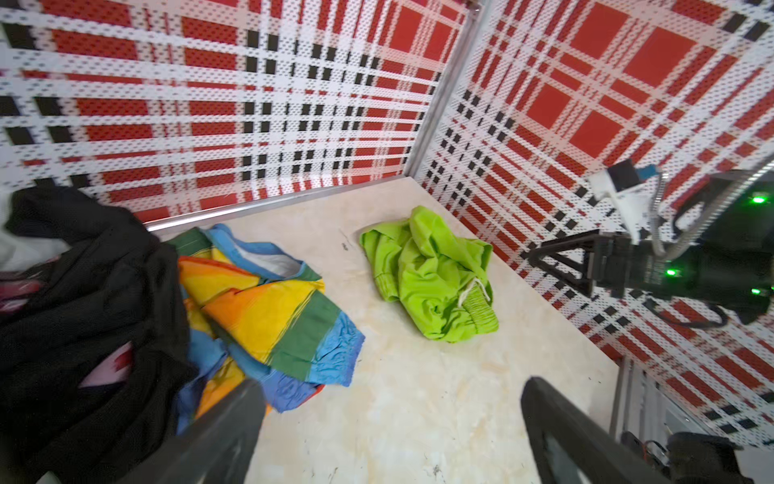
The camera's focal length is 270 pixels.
the cloth near (428, 266) offset left or right of the gripper:
Right by 7.1 cm.
the cloth near (428, 266) along-axis offset from the fingertips:
34.6 cm.
